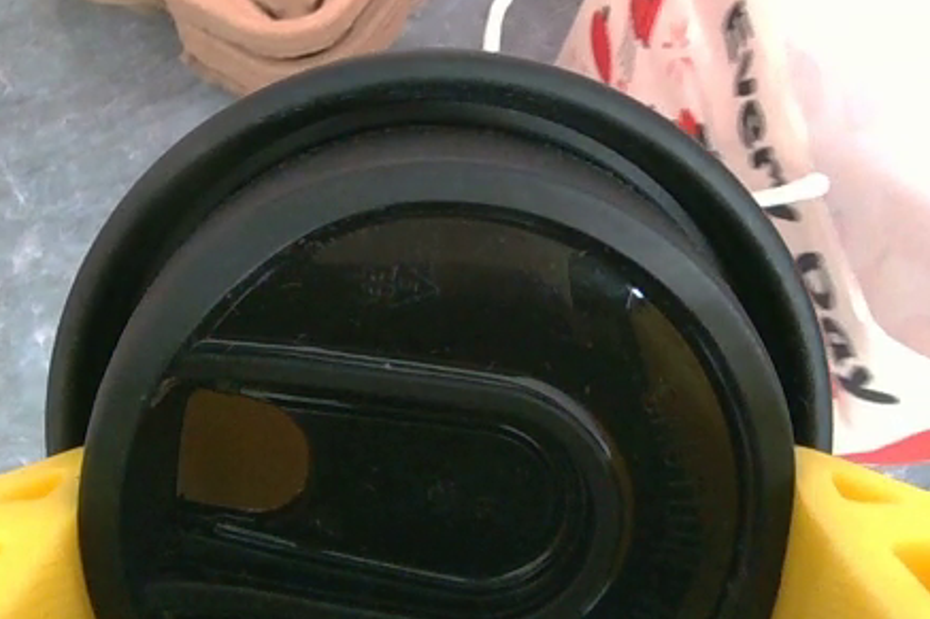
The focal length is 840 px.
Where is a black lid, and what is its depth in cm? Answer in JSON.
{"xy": [452, 345], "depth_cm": 8.0}
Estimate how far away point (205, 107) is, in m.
0.47
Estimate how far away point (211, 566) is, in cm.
8.1
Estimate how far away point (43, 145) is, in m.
0.45
